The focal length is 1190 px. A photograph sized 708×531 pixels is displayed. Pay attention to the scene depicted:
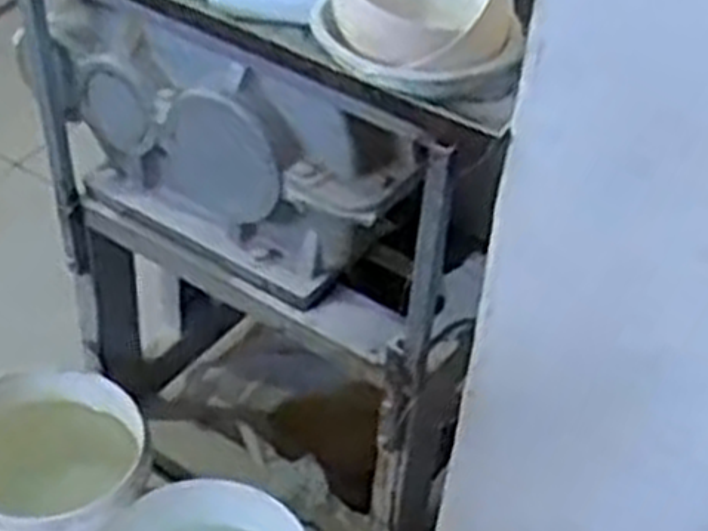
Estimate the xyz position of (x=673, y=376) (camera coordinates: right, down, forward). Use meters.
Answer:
(0.293, 0.103, 1.103)

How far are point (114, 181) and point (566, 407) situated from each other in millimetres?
589

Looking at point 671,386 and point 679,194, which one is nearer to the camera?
point 679,194

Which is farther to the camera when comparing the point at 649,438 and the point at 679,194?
the point at 649,438

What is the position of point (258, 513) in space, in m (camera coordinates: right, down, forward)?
(-0.118, 0.308, 1.449)

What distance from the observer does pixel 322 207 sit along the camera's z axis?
48.56 inches

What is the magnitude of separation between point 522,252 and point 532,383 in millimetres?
180

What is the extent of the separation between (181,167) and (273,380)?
28.37 inches

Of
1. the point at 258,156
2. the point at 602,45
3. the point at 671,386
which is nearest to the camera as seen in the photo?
the point at 602,45

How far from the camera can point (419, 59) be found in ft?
3.312

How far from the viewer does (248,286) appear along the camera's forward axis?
1.349 metres

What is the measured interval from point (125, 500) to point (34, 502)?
0.199 m

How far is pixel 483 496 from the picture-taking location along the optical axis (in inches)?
51.93

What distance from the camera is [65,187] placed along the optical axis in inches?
56.94

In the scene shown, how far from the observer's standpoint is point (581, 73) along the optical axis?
924 millimetres

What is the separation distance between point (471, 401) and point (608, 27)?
47.1 centimetres

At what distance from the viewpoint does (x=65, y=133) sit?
4.532 ft

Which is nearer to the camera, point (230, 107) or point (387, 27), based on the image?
point (387, 27)

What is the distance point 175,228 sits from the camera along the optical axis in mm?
1384

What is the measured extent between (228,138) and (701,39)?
0.523 meters

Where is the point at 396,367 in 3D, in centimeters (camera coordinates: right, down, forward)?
(4.3, 10.6, 122.7)

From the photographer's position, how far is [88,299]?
155.4 cm

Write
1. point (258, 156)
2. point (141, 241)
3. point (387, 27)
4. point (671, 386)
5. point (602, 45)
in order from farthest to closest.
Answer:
point (141, 241), point (258, 156), point (671, 386), point (387, 27), point (602, 45)
